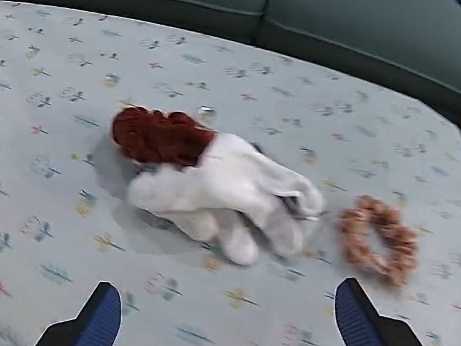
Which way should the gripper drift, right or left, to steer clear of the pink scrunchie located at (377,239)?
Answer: left
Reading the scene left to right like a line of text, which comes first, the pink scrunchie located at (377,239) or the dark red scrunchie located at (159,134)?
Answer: the dark red scrunchie
